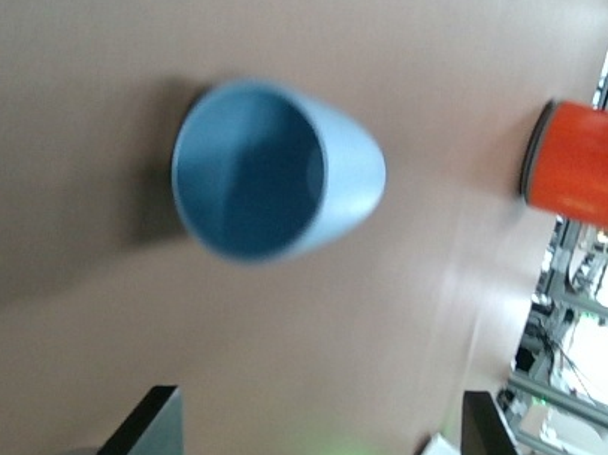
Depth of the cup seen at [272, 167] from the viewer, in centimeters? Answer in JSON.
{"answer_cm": 30.7}
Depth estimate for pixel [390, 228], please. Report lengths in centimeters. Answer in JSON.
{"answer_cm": 49.9}
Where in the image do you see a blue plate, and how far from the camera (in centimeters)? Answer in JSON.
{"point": null, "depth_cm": null}
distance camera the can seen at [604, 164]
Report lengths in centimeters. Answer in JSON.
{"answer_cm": 78.1}
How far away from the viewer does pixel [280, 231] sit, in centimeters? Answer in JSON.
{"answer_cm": 28.4}
